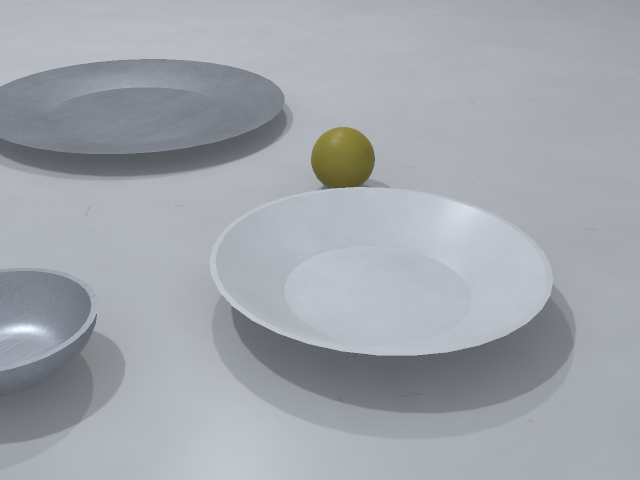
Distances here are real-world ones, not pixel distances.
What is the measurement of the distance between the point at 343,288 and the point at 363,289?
11mm

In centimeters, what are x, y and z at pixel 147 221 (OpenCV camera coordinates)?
(-10.7, -1.1, 49.5)

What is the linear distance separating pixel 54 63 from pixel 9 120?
8.17 inches

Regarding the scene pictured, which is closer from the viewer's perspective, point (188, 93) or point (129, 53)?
point (188, 93)

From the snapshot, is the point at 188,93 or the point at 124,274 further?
the point at 188,93

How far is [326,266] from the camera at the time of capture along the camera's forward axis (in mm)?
441

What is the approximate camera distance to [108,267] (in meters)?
0.44

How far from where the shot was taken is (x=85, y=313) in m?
0.37

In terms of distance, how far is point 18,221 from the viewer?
491mm

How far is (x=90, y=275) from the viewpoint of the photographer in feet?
1.43

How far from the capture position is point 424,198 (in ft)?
1.56

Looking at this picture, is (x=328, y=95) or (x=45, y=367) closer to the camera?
(x=45, y=367)

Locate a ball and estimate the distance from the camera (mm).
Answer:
[342, 158], 513 mm

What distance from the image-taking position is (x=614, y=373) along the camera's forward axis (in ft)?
1.20

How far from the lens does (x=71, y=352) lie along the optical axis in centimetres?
33.5

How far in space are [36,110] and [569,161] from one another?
16.74 inches

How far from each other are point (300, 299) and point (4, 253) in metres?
0.18

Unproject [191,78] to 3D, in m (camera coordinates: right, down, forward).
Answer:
(-0.118, -0.148, 0.733)
